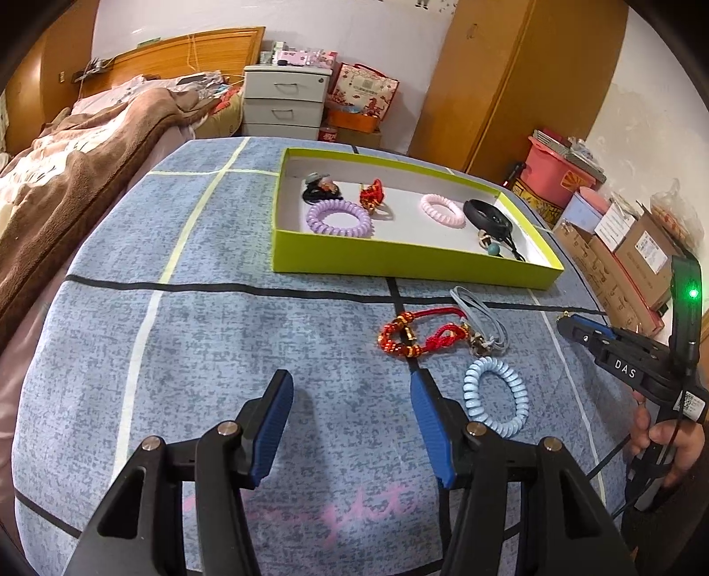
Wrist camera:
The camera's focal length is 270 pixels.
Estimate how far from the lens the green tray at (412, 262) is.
179 mm

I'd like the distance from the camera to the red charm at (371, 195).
227 mm

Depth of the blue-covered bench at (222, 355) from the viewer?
128 mm

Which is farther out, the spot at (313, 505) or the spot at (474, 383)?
The spot at (474, 383)

